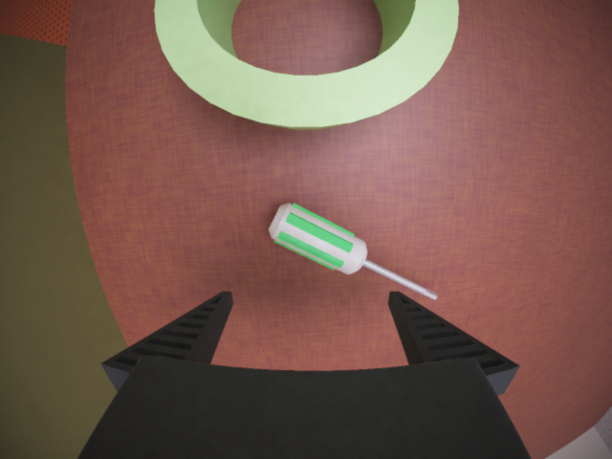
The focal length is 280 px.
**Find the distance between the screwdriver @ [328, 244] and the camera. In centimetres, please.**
Roughly 12.6 cm

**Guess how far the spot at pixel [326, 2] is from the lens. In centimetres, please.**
Roughly 10.4 cm

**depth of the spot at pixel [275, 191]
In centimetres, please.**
Roughly 13.8 cm

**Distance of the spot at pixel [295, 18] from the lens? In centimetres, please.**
Roughly 10.8 cm

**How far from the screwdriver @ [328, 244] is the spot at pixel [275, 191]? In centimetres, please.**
Roughly 3.8 cm

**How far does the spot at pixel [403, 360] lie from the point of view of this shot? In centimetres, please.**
Roughly 17.8 cm

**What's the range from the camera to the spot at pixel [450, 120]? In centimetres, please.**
Roughly 12.3 cm

